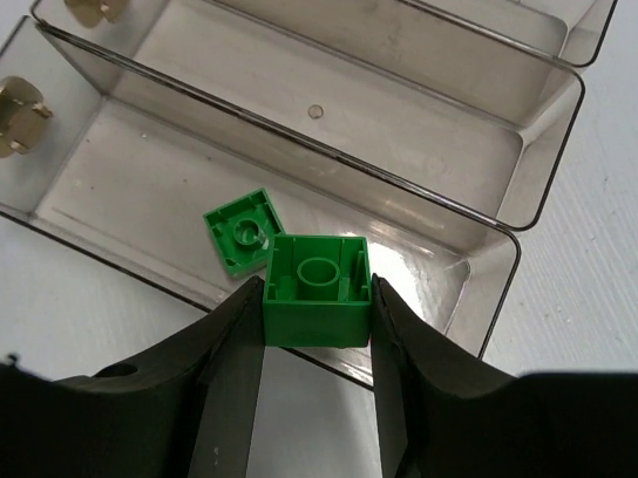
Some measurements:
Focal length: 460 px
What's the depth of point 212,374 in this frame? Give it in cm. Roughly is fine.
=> 8 cm
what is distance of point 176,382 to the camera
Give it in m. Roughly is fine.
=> 0.07 m
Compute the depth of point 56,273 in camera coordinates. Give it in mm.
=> 240 mm
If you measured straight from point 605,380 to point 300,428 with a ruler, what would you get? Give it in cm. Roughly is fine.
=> 21 cm
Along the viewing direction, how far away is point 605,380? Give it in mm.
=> 33 mm
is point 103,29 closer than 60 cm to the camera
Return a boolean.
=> true
